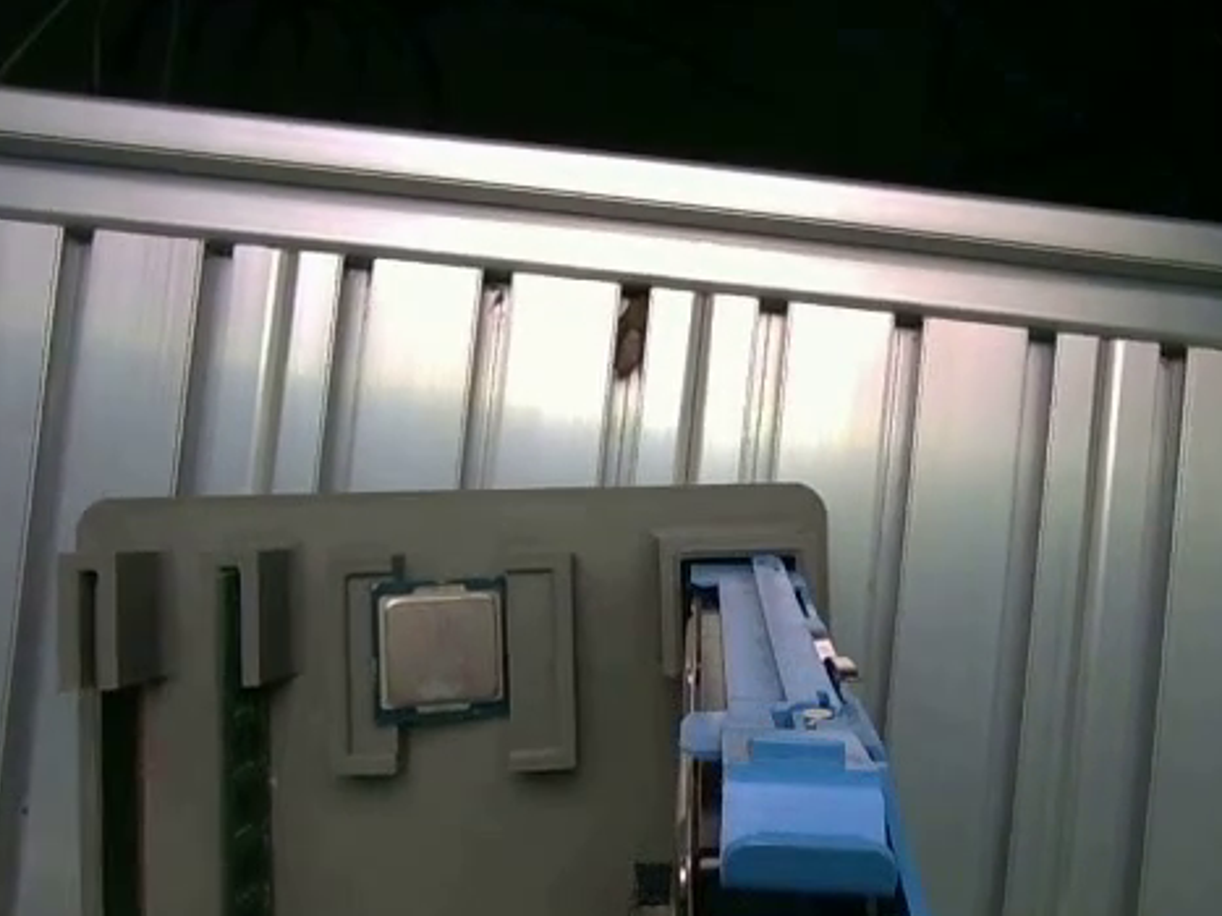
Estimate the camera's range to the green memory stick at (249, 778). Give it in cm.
Around 27.4 centimeters.
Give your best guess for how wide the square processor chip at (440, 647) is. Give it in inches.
Around 1.3 inches.
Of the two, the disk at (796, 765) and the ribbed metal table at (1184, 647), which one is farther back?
The ribbed metal table.
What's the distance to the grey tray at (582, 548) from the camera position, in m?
Around 0.286 meters.
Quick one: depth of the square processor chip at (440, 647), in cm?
Around 27.8 centimeters.
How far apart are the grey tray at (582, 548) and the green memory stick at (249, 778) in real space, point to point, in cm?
Around 10.7 centimeters.
